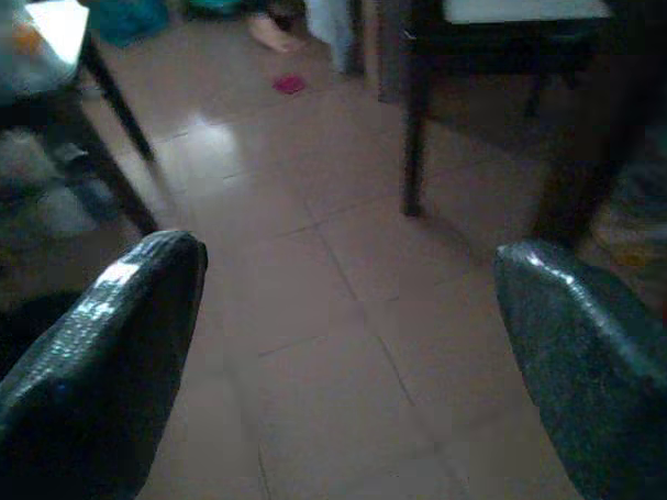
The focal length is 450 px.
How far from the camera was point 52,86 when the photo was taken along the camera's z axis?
2.570ft

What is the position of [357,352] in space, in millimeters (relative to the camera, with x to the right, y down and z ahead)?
(47, 199, 874)

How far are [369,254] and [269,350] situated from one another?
0.991ft

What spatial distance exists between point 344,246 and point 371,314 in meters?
0.19

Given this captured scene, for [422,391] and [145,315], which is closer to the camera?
[145,315]

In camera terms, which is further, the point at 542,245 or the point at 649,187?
the point at 649,187

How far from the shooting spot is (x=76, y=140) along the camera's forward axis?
0.86m

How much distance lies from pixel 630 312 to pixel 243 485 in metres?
0.82

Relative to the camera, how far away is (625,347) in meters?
0.06

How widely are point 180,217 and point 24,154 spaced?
1.191ft

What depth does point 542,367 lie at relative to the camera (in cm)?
8.1

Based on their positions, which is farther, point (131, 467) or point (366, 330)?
point (366, 330)

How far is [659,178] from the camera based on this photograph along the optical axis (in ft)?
2.80

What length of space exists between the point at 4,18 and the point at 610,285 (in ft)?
3.65

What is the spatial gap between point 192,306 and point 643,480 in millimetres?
81

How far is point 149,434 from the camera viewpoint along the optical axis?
0.243 ft

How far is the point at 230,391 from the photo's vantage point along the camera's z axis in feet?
2.81

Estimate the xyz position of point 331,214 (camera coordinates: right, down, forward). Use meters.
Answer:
(-0.005, -0.087, 1.095)

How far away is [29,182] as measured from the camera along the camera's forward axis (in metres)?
0.92

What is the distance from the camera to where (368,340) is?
0.88 metres

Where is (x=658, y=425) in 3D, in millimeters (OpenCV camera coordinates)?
(42, 23, 58)
